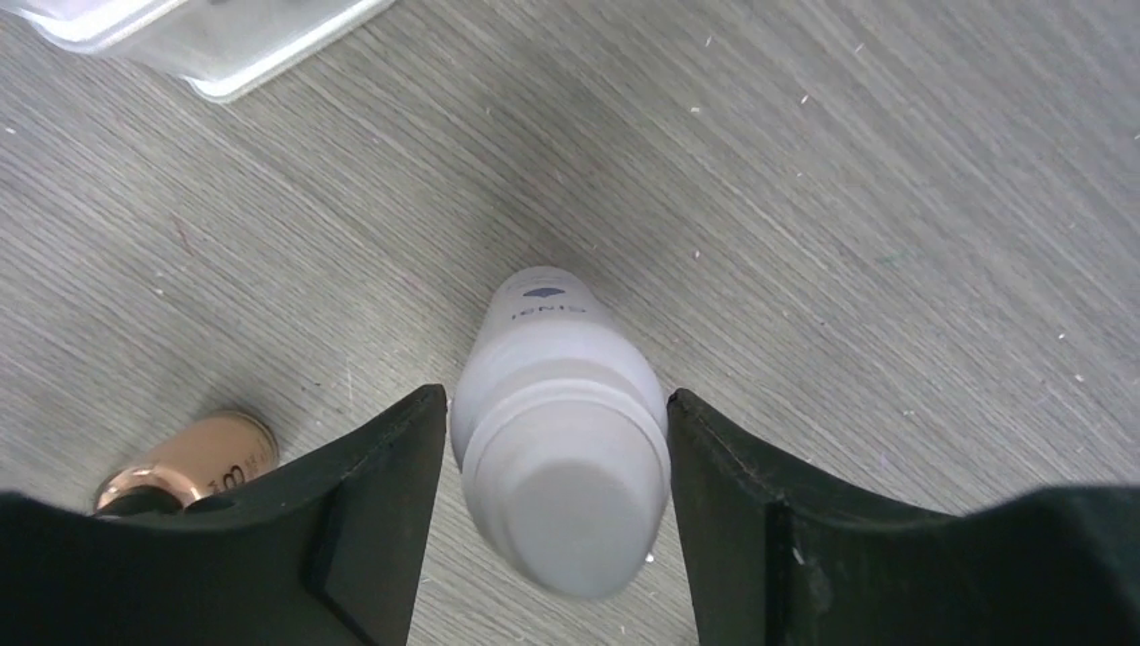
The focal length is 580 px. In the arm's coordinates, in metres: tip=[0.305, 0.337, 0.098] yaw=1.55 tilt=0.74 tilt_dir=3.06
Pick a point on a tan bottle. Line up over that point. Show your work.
Tan bottle: pixel (219, 451)
Going straight down, the gripper lands at: (551, 400)
Offset right in the image ≈ -0.113 m
Offset up in the image ≈ -0.031 m
Image right, in the arm's axes = (cos(yaw), sin(yaw)) = (cos(1.55), sin(1.55)) = (0.021, 1.000)
Image up, in the arm's axes = (-sin(yaw), cos(yaw)) = (-1.000, 0.021)
Move = offset right × image right + offset up × image up = -0.113 × (0.021, 1.000) + (-0.031) × (-1.000, 0.021) = (0.029, -0.114) m
Goal = tip + move = (0.305, 0.337) + (0.029, -0.114) = (0.334, 0.223) m
Distance to move = √(0.029² + (-0.114)²) = 0.118 m
Lined up before moving (within 0.02 m)? 0.118 ≥ 0.02, so no
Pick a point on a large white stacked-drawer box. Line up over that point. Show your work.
Large white stacked-drawer box: pixel (227, 43)
Going straight down, the gripper lands at: (551, 400)
Offset right in the image ≈ -0.106 m
Offset up in the image ≈ 0.109 m
Image right, in the arm's axes = (cos(yaw), sin(yaw)) = (cos(1.55), sin(1.55)) = (0.021, 1.000)
Image up, in the arm's axes = (-sin(yaw), cos(yaw)) = (-1.000, 0.021)
Move = offset right × image right + offset up × image up = -0.106 × (0.021, 1.000) + 0.109 × (-1.000, 0.021) = (-0.111, -0.104) m
Goal = tip + move = (0.305, 0.337) + (-0.111, -0.104) = (0.194, 0.233) m
Distance to move = √((-0.111)² + (-0.104)²) = 0.152 m
Lined up before moving (within 0.02 m)? 0.152 ≥ 0.02, so no
